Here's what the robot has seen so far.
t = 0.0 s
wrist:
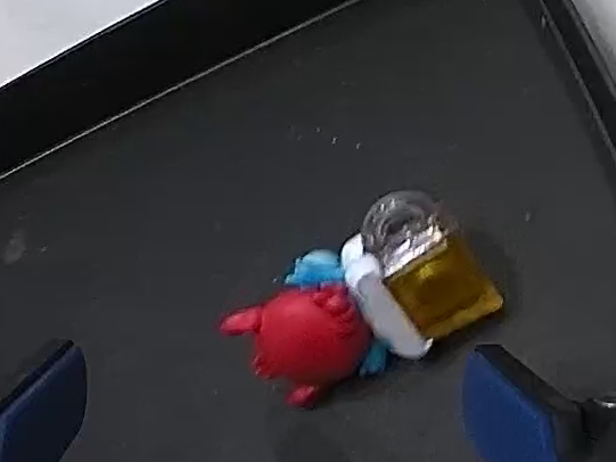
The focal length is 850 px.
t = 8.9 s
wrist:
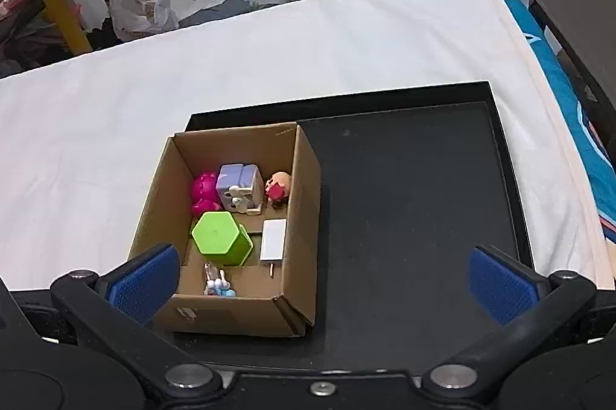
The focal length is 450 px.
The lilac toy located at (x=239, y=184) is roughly 50 mm across.
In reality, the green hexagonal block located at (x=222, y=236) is 64 mm wide.
